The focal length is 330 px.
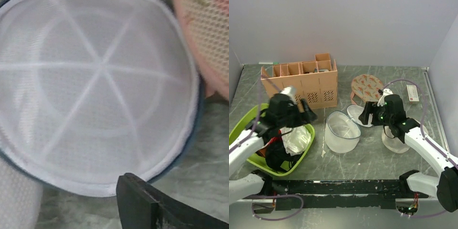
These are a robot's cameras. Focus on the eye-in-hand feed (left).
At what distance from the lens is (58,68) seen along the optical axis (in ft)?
0.693

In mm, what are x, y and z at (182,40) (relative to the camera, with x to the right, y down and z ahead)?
(47, -52, 254)

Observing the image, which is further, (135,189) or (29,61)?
(29,61)

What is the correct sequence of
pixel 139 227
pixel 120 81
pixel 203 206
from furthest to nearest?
pixel 203 206
pixel 120 81
pixel 139 227

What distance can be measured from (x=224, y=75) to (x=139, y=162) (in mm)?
74

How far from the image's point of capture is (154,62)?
0.774 ft

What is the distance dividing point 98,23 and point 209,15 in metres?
0.069

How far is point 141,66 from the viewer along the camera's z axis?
230 millimetres

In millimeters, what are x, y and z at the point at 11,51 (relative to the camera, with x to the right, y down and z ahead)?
(-67, -41, 209)

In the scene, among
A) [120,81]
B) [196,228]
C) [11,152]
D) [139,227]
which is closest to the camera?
[196,228]

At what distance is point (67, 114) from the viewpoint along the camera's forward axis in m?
0.207

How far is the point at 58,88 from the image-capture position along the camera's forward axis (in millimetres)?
208

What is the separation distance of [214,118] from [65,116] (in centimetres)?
11.4

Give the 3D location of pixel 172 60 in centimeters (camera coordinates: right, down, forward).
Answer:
(3.8, -3.7, 24.4)

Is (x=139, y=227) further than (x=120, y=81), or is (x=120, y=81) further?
(x=120, y=81)

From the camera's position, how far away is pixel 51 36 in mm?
218

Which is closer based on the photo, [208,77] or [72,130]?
[72,130]

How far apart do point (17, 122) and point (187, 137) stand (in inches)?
4.54

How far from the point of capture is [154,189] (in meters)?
0.122

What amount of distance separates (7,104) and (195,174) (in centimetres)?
14.7

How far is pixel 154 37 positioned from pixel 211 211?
132 mm

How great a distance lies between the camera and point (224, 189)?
9.95 inches

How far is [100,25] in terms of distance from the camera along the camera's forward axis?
0.756 feet
